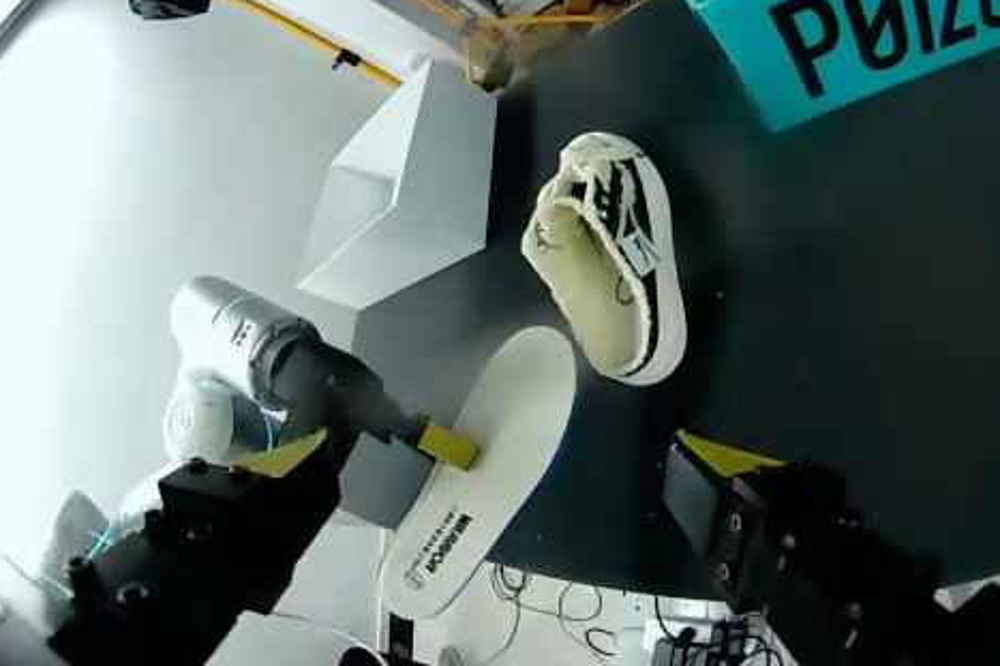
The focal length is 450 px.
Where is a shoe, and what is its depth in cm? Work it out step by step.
Location: (639, 347)
Opposite edges: (536, 270), (674, 251)
Span in the image = √((674 - 536)² + (270 - 251)²) = 139 px
True span ≈ 11.9 cm
Depth = focal length × true span / span in the image = 450 × 11.9 / 139 = 38.5 cm
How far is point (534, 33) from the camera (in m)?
2.143
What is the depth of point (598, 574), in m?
0.322
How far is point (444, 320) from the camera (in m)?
0.621
